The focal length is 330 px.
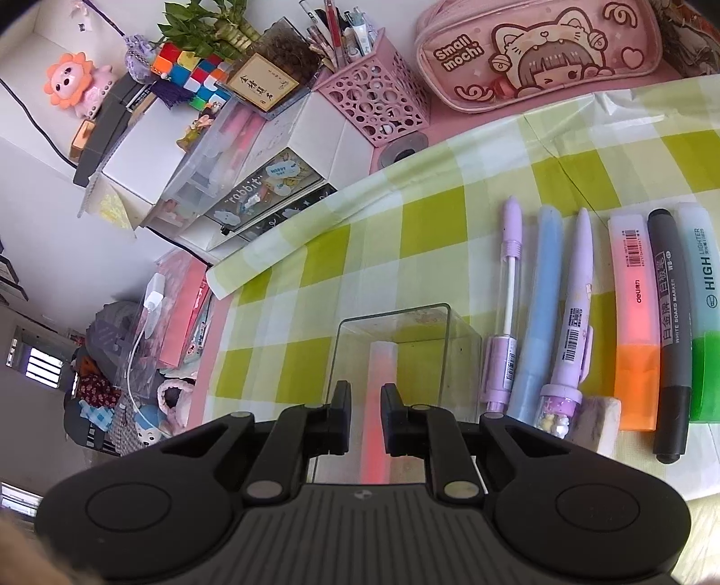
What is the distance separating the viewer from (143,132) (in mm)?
246

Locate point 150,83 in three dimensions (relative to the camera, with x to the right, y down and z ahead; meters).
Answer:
(-0.238, -0.259, 0.256)

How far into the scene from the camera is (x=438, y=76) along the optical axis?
0.218 meters

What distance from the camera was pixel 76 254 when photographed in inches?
28.70

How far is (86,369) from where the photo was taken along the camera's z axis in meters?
2.013

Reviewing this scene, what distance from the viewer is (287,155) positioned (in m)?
0.241

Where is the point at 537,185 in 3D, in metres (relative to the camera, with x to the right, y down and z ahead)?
(0.118, -0.085, 0.191)

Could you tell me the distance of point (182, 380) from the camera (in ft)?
2.132

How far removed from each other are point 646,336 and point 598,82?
217mm

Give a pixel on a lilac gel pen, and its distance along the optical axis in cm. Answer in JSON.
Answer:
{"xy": [506, 315], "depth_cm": 17.2}

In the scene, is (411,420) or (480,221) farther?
(480,221)

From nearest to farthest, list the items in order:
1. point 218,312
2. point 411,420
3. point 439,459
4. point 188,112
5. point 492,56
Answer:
point 439,459 → point 411,420 → point 492,56 → point 188,112 → point 218,312

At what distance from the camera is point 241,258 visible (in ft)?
1.064

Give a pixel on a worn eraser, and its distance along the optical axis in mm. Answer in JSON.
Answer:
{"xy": [594, 423], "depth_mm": 111}

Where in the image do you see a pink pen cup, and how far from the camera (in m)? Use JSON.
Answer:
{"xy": [374, 103], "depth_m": 0.277}

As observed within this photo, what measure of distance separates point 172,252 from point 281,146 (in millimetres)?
549

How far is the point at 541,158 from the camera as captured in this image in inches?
7.68

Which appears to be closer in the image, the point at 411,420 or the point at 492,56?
the point at 411,420

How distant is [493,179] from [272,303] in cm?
23.4

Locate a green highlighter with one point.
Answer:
[704,324]

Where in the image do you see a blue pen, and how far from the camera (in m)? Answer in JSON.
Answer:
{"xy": [537, 315], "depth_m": 0.153}

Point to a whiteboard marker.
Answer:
(673, 333)

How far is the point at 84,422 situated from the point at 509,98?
3380mm
